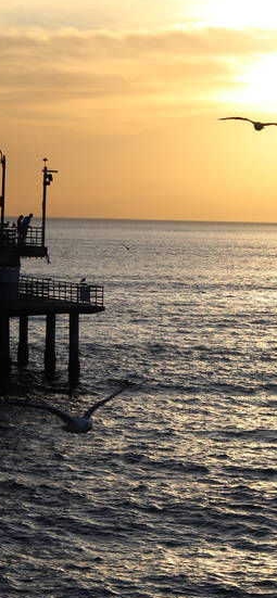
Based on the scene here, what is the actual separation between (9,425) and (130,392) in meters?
12.4

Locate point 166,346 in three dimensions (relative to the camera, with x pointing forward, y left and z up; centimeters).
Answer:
(7637, -230, -391)

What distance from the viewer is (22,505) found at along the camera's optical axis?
3142cm

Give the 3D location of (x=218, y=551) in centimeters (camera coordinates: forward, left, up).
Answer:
(2704, -232, -730)

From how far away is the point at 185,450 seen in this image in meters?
40.4

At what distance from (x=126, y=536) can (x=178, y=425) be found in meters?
17.6

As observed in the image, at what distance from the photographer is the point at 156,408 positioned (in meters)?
50.0

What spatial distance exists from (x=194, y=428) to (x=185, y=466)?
7.73 metres

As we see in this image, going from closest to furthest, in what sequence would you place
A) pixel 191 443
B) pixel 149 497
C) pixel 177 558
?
pixel 177 558 → pixel 149 497 → pixel 191 443

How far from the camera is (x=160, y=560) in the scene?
26.1 metres

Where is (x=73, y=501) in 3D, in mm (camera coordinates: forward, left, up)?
(31778, 2199, -6869)

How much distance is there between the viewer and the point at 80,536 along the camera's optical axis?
28.0 metres

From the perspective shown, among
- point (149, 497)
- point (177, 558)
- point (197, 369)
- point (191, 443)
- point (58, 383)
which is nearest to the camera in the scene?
point (177, 558)

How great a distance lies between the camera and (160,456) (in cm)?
3909

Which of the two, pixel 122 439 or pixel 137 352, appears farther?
pixel 137 352

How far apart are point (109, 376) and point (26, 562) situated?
3343 cm

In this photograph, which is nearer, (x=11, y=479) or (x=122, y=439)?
(x=11, y=479)

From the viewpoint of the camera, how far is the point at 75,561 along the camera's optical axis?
25.9 meters

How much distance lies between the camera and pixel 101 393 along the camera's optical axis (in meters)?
52.4

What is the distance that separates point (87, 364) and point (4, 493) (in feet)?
102

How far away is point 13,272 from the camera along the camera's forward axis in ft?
159

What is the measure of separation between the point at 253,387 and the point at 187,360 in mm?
10787

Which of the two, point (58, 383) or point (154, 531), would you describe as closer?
point (154, 531)
